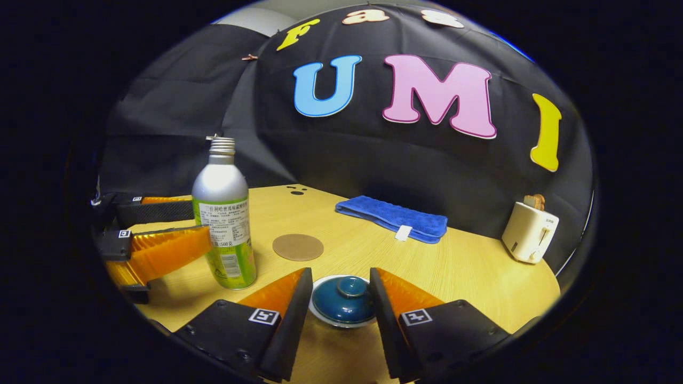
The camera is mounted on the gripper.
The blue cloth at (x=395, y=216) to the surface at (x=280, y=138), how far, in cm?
70.9 cm
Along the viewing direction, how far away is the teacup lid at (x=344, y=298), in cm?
12.1 cm
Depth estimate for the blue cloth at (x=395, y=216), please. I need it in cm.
52.0 cm
